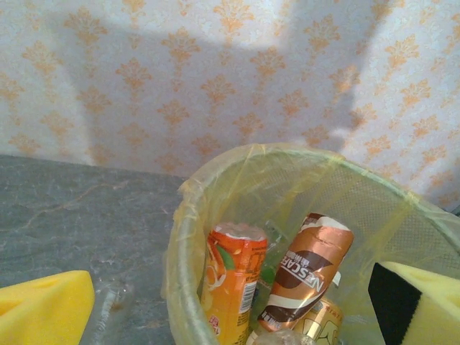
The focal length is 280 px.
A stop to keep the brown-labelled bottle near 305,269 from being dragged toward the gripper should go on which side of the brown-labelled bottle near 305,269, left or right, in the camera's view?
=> Left.
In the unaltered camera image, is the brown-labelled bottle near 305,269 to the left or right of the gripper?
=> Right.
